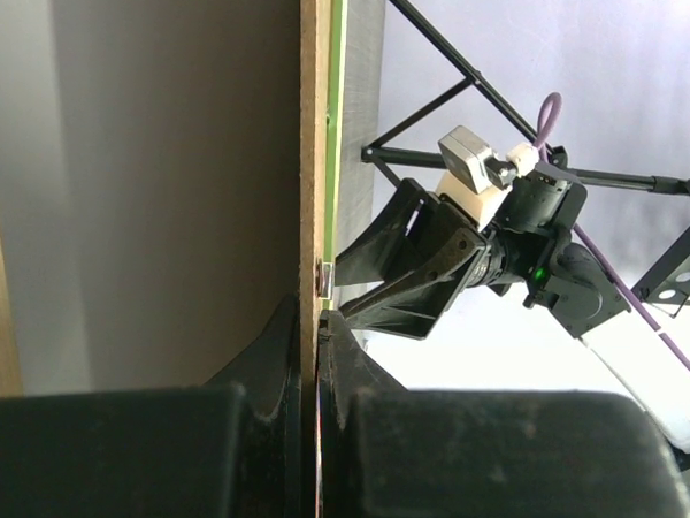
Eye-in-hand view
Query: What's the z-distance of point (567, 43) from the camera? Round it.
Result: 30 in
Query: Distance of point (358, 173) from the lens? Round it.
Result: 25 in
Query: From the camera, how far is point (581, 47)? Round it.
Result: 30 in
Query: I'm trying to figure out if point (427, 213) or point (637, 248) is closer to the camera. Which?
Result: point (427, 213)
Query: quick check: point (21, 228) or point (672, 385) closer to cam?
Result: point (21, 228)
